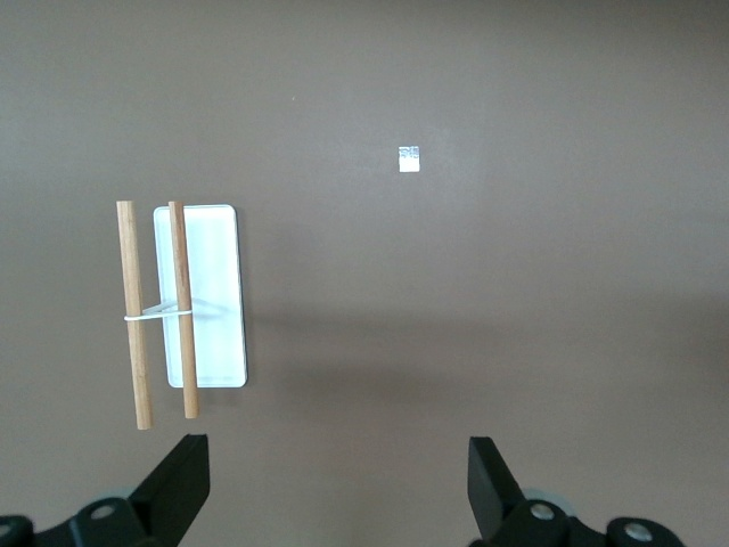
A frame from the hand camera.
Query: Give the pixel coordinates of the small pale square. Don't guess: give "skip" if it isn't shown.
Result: column 411, row 160
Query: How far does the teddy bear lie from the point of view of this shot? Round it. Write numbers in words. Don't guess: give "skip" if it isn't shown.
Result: skip
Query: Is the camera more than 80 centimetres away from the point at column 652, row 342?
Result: nope
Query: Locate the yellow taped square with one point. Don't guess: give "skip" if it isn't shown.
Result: skip
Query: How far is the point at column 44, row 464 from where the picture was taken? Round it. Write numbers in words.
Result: sixty-two centimetres
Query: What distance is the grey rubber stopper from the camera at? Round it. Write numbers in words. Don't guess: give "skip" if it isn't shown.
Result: skip
